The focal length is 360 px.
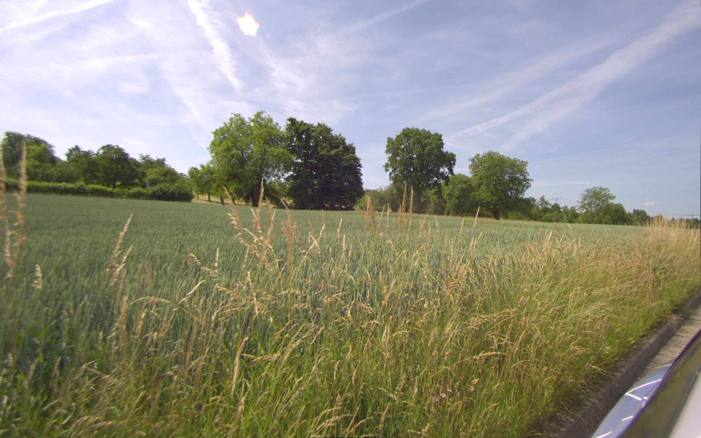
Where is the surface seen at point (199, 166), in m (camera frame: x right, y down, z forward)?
(-20.52, -6.56, 50.92)

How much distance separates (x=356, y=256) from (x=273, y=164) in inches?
1708

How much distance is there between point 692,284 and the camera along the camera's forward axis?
259 inches

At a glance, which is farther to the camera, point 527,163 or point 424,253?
point 527,163

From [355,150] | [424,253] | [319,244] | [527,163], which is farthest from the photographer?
[527,163]

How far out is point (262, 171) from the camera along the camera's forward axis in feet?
180

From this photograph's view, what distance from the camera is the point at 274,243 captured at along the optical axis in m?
5.55

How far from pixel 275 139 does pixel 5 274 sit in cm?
4891

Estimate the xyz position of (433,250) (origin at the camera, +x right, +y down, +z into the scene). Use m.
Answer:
(1.46, 0.58, 6.02)

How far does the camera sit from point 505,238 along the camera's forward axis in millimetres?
8905

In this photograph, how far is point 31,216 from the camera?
9.64 m

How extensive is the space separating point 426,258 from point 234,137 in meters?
51.5

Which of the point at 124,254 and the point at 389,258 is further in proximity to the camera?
the point at 389,258

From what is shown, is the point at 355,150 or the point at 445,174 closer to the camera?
the point at 355,150

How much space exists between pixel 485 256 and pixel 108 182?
247ft

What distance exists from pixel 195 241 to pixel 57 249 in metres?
1.68

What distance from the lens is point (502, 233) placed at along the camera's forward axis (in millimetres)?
9765

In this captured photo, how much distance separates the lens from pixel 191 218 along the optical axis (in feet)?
42.4

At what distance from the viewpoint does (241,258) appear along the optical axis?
15.2 ft

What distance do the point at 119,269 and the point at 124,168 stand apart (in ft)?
257

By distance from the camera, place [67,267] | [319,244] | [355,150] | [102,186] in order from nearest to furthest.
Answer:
1. [67,267]
2. [319,244]
3. [355,150]
4. [102,186]

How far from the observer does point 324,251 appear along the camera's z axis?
5201 mm

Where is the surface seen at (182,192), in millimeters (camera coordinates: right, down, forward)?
(-28103, -3773, 62272)
